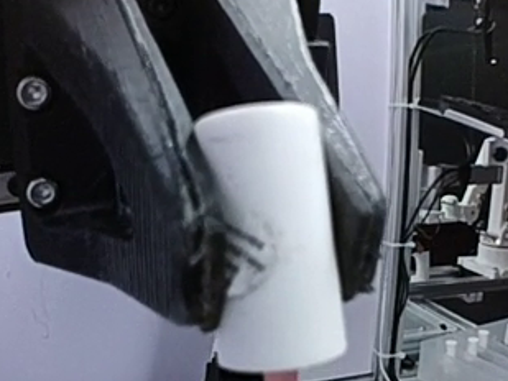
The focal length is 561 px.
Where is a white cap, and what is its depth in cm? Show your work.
Pixel: (272, 235)
Edge pixels: (259, 103), (283, 372)
Span in the image = sqrt((283 - 259)**2 + (372 - 103)**2) = 270 px
True span ~ 3.3 cm
Distance from the camera = focal length * true span / span in the image = 561 * 3.3 / 270 = 6.9 cm
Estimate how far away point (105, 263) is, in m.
0.10
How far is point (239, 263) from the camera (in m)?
0.07
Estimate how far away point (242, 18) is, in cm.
8.8
